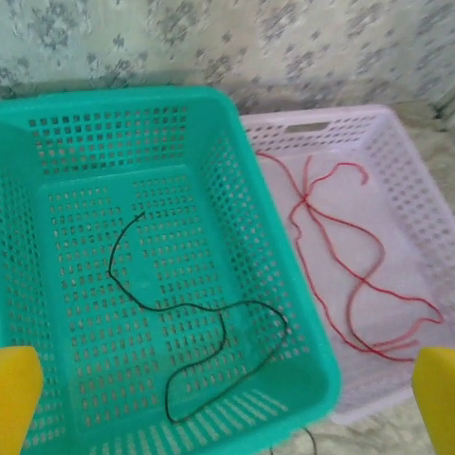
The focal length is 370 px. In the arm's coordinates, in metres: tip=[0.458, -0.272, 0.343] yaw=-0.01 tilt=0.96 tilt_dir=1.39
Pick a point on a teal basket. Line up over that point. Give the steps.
Teal basket: pixel (67, 165)
Going straight down, the gripper lands at: (149, 411)
Gap right in the image ~ -0.119 m
Gap up in the image ~ 0.252 m
Image right, in the arm's axes = (cos(yaw), sin(yaw)) = (cos(-0.01), sin(-0.01)) = (1.000, -0.010)
Image up, in the arm's axes = (-sin(yaw), cos(yaw)) = (0.010, 1.000)
Move = gap right * image right + gap up * image up = -0.119 * (1.000, -0.010) + 0.252 * (0.010, 1.000) = (-0.116, 0.253) m
Goal = tip + move = (0.458, -0.272) + (-0.116, 0.253) = (0.342, -0.019) m
Distance to move = sqrt((-0.116)**2 + 0.253**2) = 0.278 m
Lined up to begin with (within 0.02 m)? 0.278 >= 0.02, so no
